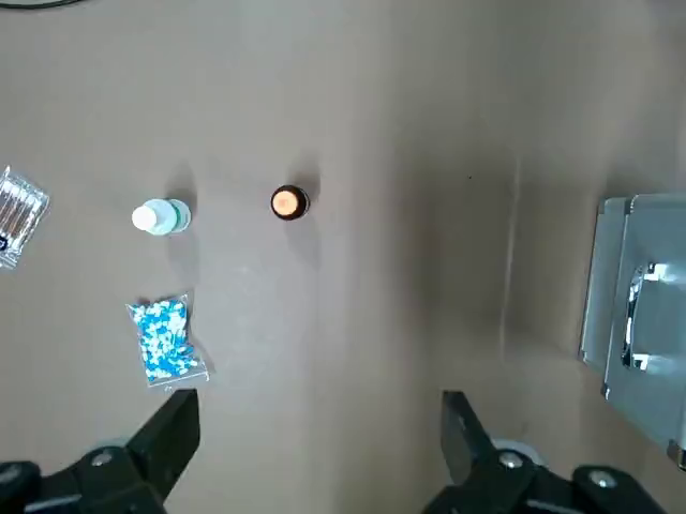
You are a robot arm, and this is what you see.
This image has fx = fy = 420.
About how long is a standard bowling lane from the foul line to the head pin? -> About 18 metres (60 feet)
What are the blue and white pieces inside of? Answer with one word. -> Bag
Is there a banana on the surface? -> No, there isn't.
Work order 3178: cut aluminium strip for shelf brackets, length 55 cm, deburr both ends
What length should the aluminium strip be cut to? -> 55 cm
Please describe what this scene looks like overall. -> A plain grey-beige surface is seen from above, with a few small items spread across its left side and a silvery case with a handle at the right edge. The items include a clear bag of blue and white pieces, a pale bottle, a small dark round object with a tan top and a shiny packet. Two black gripper fingers reach in from the bottom.
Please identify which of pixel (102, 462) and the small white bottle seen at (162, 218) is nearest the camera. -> It looks like pixel (102, 462) is nearer.
